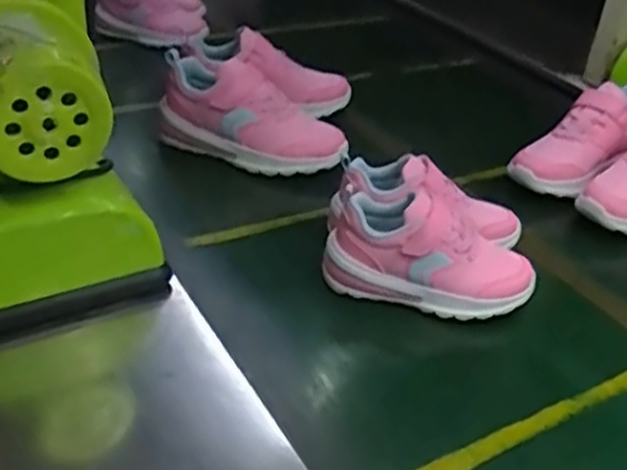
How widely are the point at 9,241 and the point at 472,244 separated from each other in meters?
0.39

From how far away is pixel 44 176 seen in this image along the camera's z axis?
0.56 metres

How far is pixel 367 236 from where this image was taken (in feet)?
2.16

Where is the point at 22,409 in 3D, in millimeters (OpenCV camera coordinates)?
(-250, 150, 634)

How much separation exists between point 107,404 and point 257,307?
0.546 feet

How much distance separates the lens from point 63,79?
0.53m

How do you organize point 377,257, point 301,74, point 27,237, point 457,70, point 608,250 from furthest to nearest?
point 457,70 → point 301,74 → point 608,250 → point 377,257 → point 27,237

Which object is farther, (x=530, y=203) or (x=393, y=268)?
(x=530, y=203)

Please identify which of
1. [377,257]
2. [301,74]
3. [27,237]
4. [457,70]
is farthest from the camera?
[457,70]

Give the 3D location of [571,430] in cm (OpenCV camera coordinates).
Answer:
(20.6, 15.6, 57.1)

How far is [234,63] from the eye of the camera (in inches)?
34.62

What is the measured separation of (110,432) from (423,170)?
1.298 ft

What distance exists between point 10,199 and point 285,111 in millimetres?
378

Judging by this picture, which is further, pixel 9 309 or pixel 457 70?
pixel 457 70

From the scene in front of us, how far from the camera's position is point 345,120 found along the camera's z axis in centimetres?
121.9

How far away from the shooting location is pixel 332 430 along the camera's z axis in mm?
668

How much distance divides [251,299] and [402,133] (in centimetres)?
65.6

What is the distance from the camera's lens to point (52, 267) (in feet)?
1.89

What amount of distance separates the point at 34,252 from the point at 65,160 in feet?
0.24

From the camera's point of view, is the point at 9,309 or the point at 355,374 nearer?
the point at 9,309

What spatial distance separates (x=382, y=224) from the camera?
0.69m

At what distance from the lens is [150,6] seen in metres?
1.16

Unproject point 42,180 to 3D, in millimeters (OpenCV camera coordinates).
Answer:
(-208, -42, 566)
